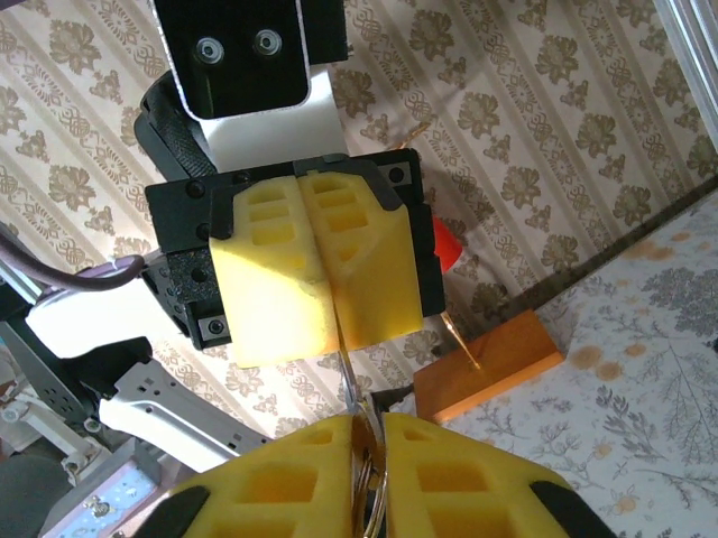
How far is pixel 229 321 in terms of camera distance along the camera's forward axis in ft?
0.35

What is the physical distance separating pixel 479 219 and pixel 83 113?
2.045ft

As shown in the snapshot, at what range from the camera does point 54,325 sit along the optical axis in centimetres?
35.9

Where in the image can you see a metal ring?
[364, 488]

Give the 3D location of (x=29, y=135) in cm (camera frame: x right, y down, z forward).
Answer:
(-49.0, -19.7, 63.8)

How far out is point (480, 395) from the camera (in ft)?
1.90

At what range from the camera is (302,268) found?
93mm

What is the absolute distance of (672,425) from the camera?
402 millimetres

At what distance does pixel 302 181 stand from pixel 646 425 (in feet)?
1.45

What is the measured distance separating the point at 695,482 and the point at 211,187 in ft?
1.42

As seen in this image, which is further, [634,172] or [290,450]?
[634,172]

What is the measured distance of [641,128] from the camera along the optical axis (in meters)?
0.69

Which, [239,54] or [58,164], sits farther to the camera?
[58,164]

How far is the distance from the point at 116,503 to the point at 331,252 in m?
0.68

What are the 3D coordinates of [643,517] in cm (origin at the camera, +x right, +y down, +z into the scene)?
(23.1, 20.4, 35.5)

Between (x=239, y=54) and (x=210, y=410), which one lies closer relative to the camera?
(x=239, y=54)

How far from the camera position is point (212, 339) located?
175 millimetres

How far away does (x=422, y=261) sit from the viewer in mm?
171
